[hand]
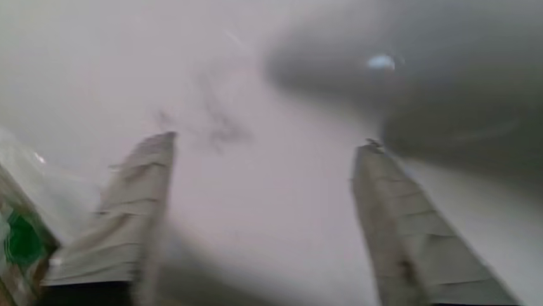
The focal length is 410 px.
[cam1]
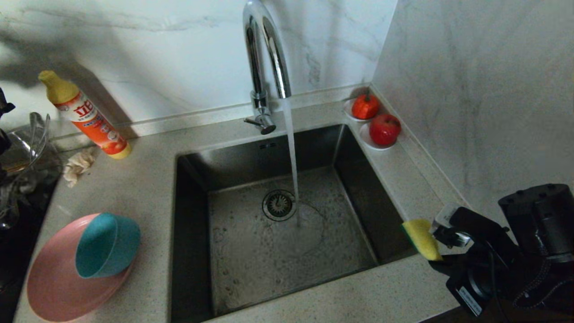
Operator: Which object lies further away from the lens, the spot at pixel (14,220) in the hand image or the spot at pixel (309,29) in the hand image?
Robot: the spot at pixel (14,220) in the hand image
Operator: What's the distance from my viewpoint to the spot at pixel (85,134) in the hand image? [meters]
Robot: 0.245 m
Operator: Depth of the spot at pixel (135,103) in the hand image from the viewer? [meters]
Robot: 0.194 m
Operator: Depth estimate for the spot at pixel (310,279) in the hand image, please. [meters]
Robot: 0.208 m
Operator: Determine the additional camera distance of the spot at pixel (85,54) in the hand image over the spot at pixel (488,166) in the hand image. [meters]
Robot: 0.071 m
